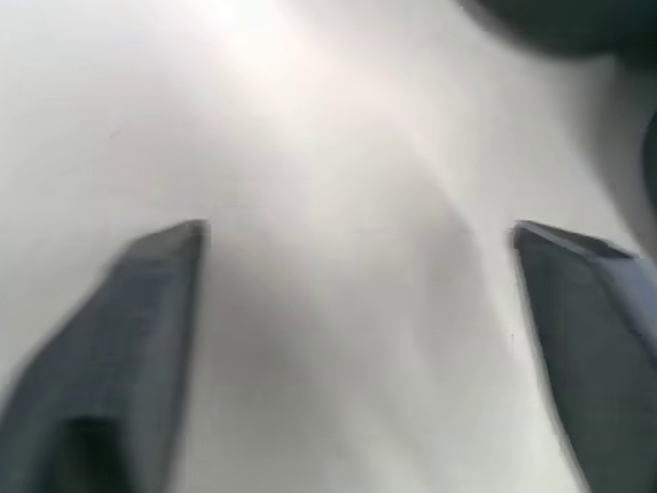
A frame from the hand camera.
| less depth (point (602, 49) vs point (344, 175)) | point (344, 175) |
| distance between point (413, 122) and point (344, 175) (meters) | 0.020 |
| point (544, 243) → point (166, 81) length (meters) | 0.072 |
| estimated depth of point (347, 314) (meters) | 0.108 |
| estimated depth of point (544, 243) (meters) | 0.096 |
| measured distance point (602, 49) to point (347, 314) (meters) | 0.088 |
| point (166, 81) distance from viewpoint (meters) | 0.114 |
